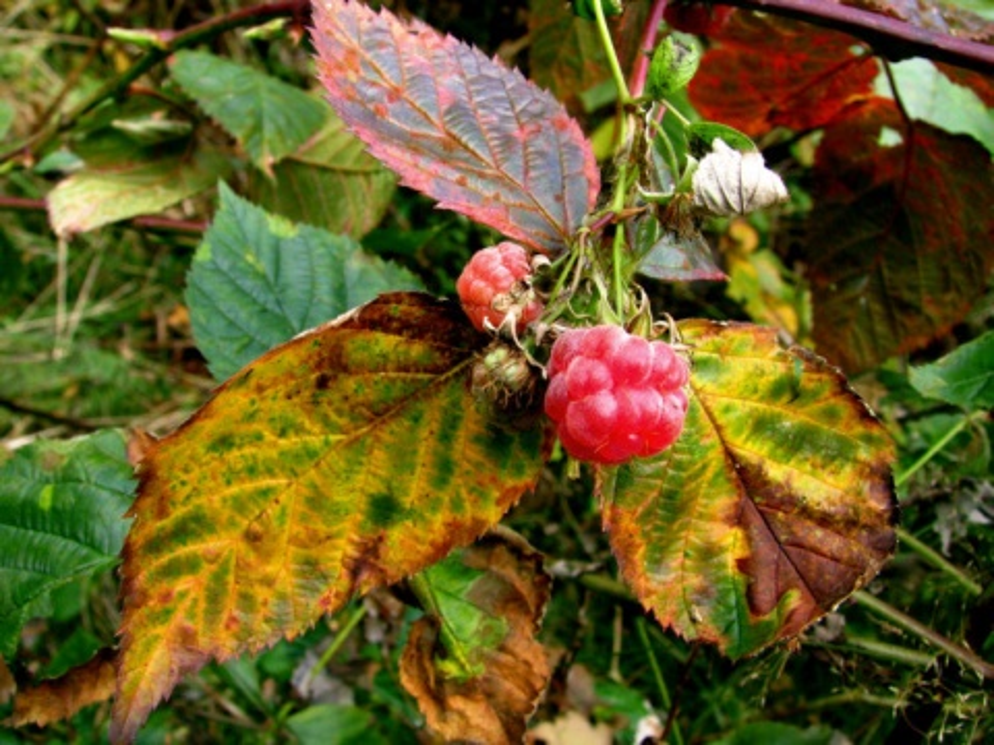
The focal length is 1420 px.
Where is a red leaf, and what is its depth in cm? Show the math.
Location: (779, 75)
Opposite edges: (690, 83), (876, 69)
Size in pixels = √((876 - 690)² + (83 - 69)²) = 187 px
True size ≈ 3.5 cm
Depth = focal length · true size / size in pixels = 1420 · 3.5 / 187 = 26.6 cm
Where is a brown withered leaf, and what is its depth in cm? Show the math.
Location: (67, 692)
Opposite edges: (9, 721), (112, 669)
Size in pixels = √((112 - 9)² + (721 - 669)²) = 115 px
True size ≈ 1.9 cm
Depth = focal length · true size / size in pixels = 1420 · 1.9 / 115 = 23.5 cm
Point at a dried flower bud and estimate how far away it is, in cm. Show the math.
Location: (734, 183)
Opposite edges: (694, 179), (785, 187)
Size in pixels = √((785 - 694)² + (187 - 179)²) = 91 px
True size ≈ 1.1 cm
Depth = focal length · true size / size in pixels = 1420 · 1.1 / 91 = 17.2 cm
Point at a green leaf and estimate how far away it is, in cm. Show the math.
Location: (756, 495)
Opposite edges: (703, 640), (802, 350)
Size in pixels = √((802 - 703)² + (640 - 350)²) = 306 px
True size ≈ 4.2 cm
Depth = focal length · true size / size in pixels = 1420 · 4.2 / 306 = 19.5 cm
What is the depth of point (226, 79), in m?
0.30
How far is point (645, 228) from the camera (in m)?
0.19
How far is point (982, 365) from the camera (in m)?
0.23
